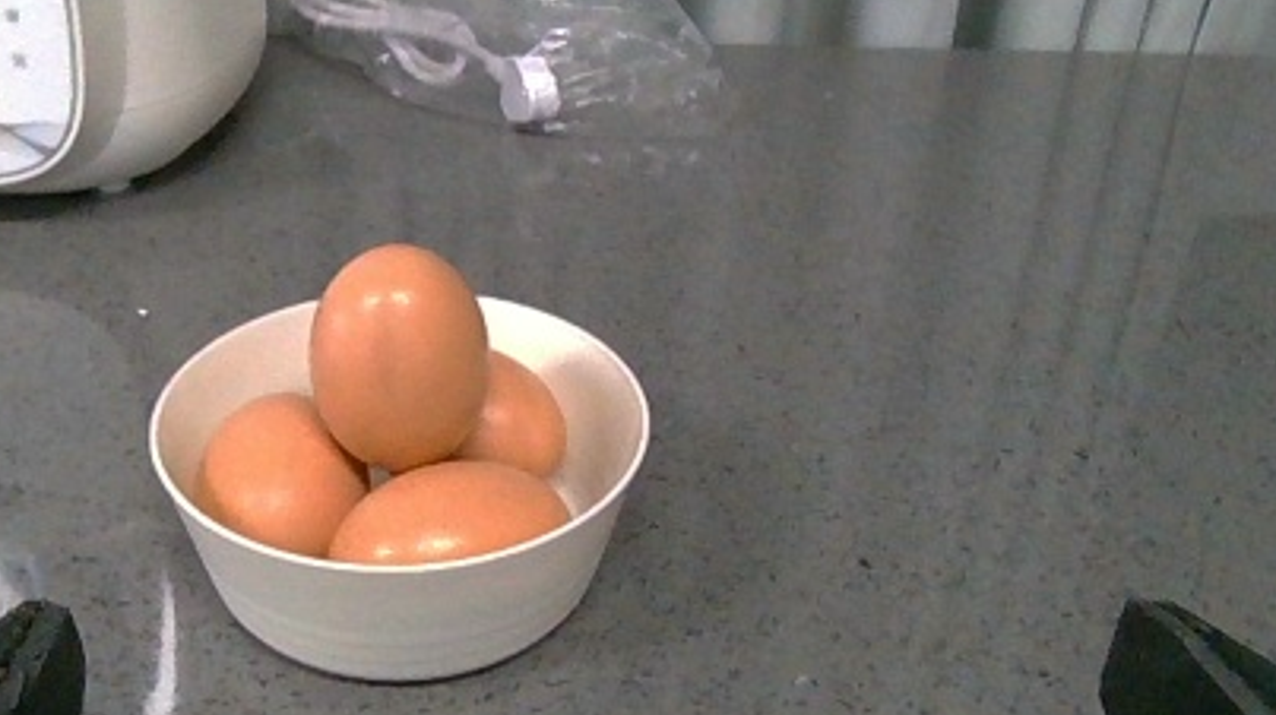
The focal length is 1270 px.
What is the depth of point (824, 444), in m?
0.374
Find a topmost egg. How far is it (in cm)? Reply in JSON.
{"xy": [397, 330], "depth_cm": 28.3}
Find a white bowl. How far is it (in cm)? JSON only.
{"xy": [460, 615], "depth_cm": 27.0}
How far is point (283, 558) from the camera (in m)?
0.260
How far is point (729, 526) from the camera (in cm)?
34.0
